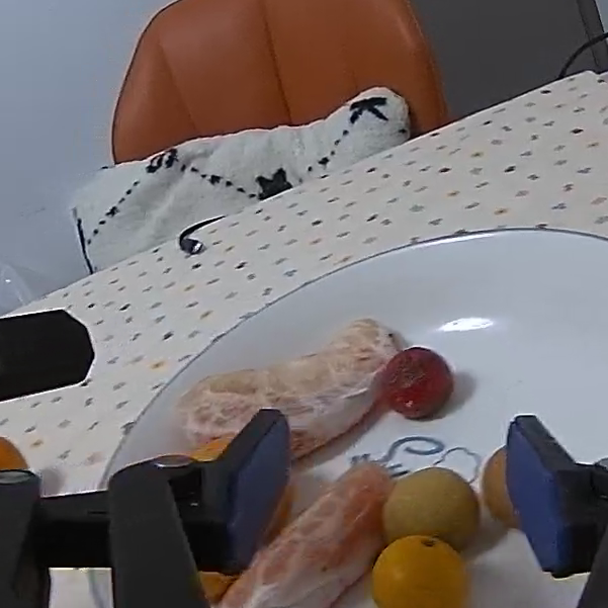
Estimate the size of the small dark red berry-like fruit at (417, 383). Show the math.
Physical size ~ 2.7 cm
Endpoints: (383, 368), (451, 399)
Size in pixels = sqrt((451 - 383)**2 + (399 - 368)**2) = 75 px
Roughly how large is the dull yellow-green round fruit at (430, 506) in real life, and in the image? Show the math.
Physical size ~ 2.7 cm
Endpoints: (386, 502), (480, 512)
Size in pixels = sqrt((480 - 386)**2 + (512 - 502)**2) = 95 px
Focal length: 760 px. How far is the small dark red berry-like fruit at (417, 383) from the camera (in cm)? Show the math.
Distance from the camera = focal length * physical size / size in pixels = 760 * 2.7 / 75 = 27.4 cm
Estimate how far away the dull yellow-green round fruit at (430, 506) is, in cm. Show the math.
Distance from the camera = focal length * physical size / size in pixels = 760 * 2.7 / 95 = 21.6 cm
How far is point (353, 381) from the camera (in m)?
0.278
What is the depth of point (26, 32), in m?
1.600
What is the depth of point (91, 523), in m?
0.085
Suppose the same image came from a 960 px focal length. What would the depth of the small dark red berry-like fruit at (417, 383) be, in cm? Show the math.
Distance from the camera = focal length * physical size / size in pixels = 960 * 2.7 / 75 = 34.6 cm
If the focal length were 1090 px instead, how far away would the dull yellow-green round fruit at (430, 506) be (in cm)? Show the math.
Distance from the camera = focal length * physical size / size in pixels = 1090 * 2.7 / 95 = 31.0 cm
